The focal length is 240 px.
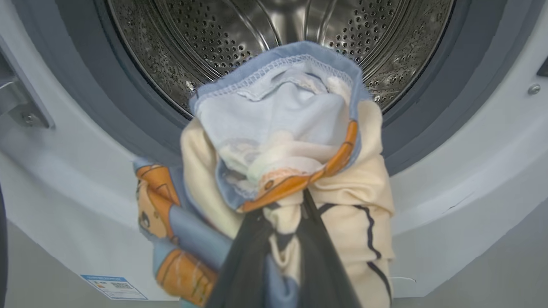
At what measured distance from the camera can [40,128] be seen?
18.7 cm

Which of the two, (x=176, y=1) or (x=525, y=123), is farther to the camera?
(x=176, y=1)

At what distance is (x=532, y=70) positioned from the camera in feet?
0.499

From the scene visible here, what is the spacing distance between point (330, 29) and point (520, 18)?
0.360 m

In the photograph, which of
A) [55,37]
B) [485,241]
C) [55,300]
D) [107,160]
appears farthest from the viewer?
[55,300]

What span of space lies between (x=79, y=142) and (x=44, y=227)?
0.125 meters

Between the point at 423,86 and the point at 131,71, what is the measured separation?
256mm

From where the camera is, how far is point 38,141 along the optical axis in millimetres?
195

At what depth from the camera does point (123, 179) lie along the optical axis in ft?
0.751

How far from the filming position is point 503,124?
18.4cm

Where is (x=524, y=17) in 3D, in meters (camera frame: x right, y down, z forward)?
(0.152, -0.083, 0.128)

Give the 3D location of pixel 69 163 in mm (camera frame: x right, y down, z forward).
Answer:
(-174, 8, 212)

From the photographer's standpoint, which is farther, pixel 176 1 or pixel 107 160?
pixel 176 1

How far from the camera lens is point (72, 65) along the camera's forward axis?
155mm

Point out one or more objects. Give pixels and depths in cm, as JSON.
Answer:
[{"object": "drum", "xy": [270, 17], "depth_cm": 43.2}]

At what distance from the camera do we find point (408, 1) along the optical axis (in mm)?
405

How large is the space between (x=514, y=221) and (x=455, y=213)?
0.278 ft

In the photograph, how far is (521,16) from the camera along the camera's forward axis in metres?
0.128
